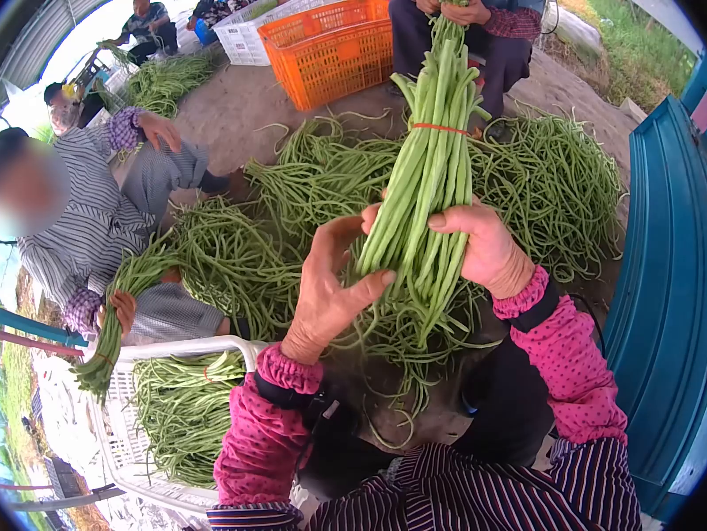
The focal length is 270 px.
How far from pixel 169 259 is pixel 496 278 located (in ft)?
2.223

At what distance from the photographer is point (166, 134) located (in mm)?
499

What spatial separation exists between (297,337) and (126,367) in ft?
2.398

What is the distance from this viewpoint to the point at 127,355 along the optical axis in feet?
1.743

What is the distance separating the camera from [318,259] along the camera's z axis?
0.253m

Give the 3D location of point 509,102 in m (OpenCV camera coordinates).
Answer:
(0.678, -0.690, 0.872)

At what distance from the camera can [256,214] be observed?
0.870 metres

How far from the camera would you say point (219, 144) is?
3.462 feet

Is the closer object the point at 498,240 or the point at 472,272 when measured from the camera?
the point at 498,240

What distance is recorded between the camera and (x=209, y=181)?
854mm

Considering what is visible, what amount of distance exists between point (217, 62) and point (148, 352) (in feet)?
6.158

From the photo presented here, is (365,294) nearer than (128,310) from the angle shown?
Yes

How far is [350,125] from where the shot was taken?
3.092 feet

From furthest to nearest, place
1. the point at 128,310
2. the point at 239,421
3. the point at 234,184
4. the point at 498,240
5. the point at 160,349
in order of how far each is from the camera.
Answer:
the point at 234,184
the point at 160,349
the point at 128,310
the point at 239,421
the point at 498,240

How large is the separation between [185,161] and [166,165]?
0.230ft

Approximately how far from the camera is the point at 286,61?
2.407 feet

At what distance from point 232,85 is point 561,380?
1728mm

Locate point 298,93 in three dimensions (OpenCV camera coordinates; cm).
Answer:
(-21.0, -66.0, 88.0)

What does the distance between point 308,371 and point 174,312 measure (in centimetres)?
45.6

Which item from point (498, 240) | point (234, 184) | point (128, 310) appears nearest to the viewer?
point (498, 240)

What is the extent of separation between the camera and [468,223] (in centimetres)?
21.1

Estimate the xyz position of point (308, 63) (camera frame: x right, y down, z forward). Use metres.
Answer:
(-0.155, -0.724, 0.768)

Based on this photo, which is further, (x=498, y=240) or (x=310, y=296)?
(x=310, y=296)
